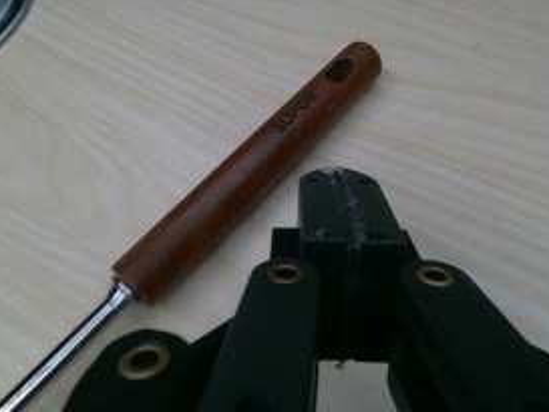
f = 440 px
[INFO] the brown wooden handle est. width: 1.7 cm.
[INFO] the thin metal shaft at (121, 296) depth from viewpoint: 13.4 cm.
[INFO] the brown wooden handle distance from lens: 13.1 cm.
